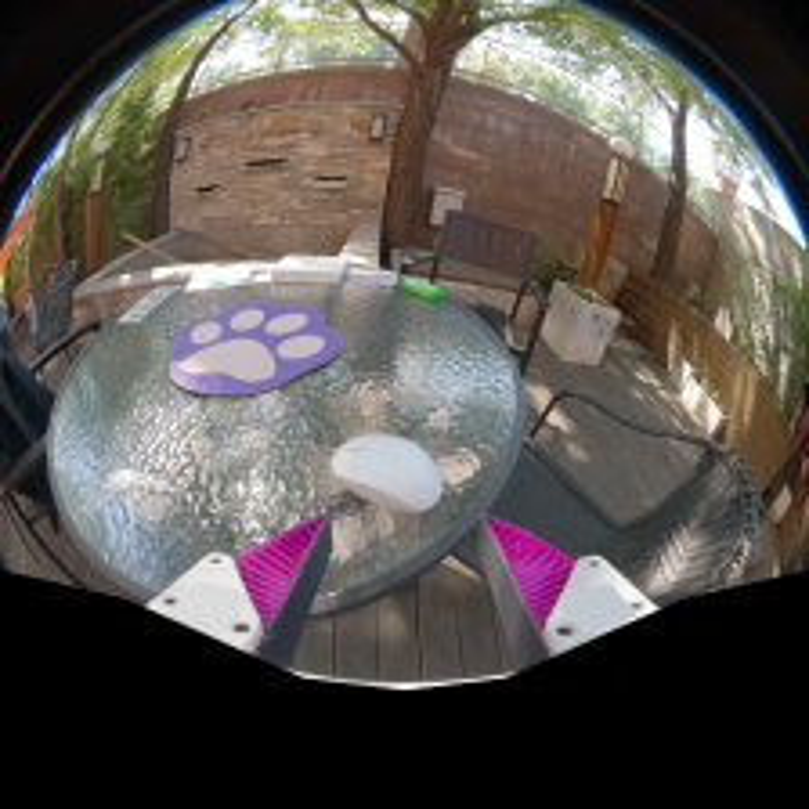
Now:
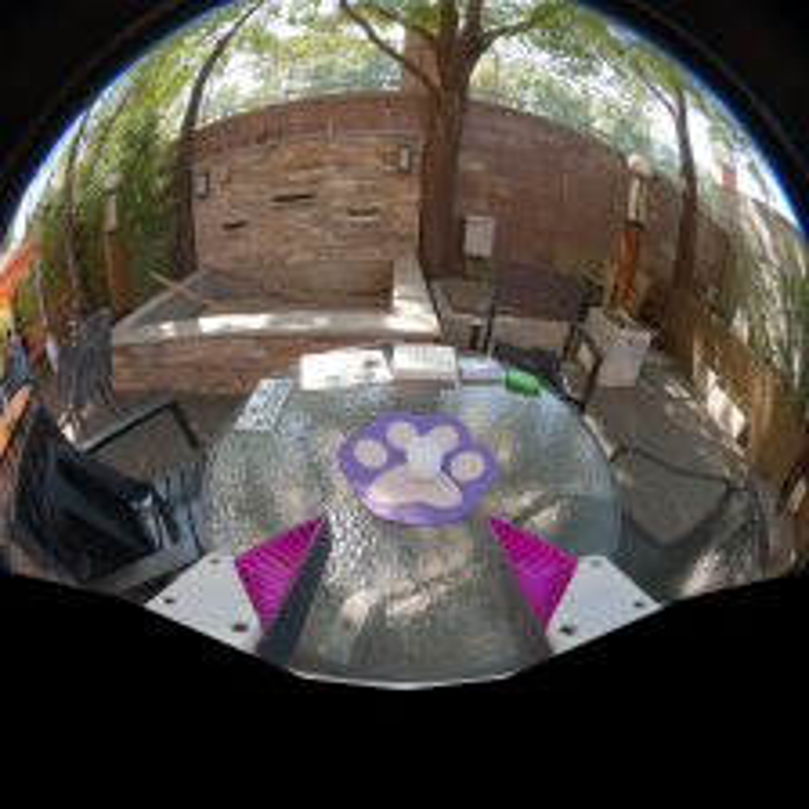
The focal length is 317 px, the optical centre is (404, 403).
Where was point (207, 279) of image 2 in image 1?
[175, 240]
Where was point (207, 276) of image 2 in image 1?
[176, 237]
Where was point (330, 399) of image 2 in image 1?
[201, 296]
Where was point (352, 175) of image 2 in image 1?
[324, 142]
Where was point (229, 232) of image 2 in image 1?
[201, 195]
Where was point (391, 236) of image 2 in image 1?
[357, 202]
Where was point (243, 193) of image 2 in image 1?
[219, 157]
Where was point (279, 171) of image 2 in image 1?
[255, 137]
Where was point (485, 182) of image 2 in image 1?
[460, 156]
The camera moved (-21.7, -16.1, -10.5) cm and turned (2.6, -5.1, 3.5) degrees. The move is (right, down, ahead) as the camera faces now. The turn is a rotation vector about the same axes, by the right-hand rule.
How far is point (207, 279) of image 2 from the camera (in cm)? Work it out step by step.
Same point in image 1: (175, 240)
Lens distortion: too large to triangulate
Estimated depth ≈ 289.4 cm
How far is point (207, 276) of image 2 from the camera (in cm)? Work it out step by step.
Same point in image 1: (176, 237)
Lens distortion: too large to triangulate
Estimated depth ≈ 287.7 cm
